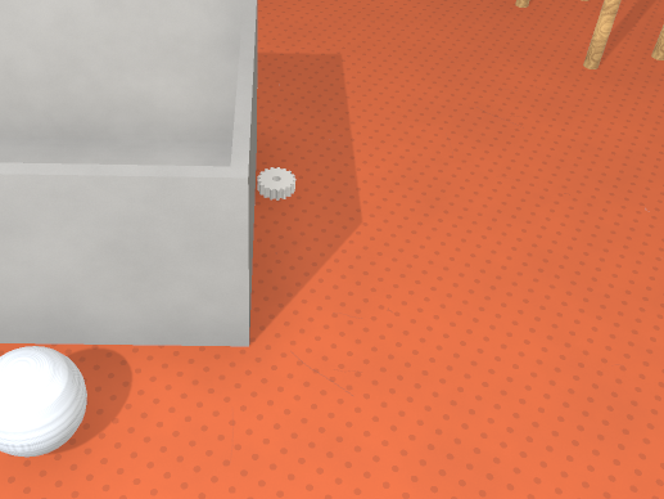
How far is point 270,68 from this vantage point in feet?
2.105

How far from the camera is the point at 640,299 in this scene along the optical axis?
0.471 metres

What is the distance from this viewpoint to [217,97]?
0.528 m

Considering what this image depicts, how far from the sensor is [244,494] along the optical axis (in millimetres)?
357

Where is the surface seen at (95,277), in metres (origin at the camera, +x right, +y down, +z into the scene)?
(-0.121, 0.014, 0.377)

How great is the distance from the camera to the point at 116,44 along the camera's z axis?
49.5 centimetres

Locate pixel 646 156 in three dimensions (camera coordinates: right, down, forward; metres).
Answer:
(0.236, -0.071, 0.581)

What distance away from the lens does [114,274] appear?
0.377m

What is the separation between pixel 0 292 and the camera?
38.2 cm

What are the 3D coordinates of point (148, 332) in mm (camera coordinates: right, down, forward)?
(-101, 46, 409)

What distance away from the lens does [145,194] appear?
342 millimetres

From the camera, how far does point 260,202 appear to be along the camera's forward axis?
51.2cm
